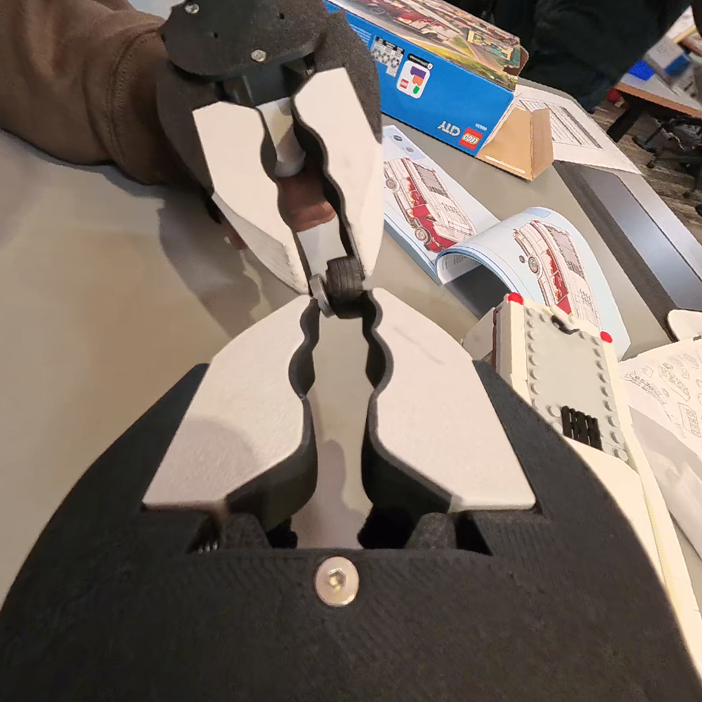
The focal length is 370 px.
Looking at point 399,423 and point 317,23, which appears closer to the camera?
point 399,423

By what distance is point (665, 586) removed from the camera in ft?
0.45

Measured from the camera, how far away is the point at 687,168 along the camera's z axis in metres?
3.40

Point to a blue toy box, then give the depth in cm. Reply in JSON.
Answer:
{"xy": [440, 69], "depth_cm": 37.3}

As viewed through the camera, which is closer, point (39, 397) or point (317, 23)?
point (317, 23)

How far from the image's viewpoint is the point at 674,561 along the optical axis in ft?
0.47

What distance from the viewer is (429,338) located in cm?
10.3

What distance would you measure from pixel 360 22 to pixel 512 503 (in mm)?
466

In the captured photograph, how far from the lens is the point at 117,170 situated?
259mm

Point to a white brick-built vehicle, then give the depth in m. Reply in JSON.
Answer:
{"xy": [575, 383], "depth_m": 0.184}

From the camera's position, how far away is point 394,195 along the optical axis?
1.109 ft

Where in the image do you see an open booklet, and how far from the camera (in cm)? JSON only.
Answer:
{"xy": [526, 243], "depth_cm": 28.9}

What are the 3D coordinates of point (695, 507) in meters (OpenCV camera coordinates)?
(0.213, 0.095, 0.244)

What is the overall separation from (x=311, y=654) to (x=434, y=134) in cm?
49.2

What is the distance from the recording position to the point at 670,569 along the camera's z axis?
141 mm

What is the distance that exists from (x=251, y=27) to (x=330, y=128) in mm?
61

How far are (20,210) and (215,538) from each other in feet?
0.87

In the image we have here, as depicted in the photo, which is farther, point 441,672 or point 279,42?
point 279,42

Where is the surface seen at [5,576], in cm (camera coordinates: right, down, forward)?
(-13.0, 8.4, 14.5)

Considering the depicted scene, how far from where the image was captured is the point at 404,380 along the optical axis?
9.0 centimetres
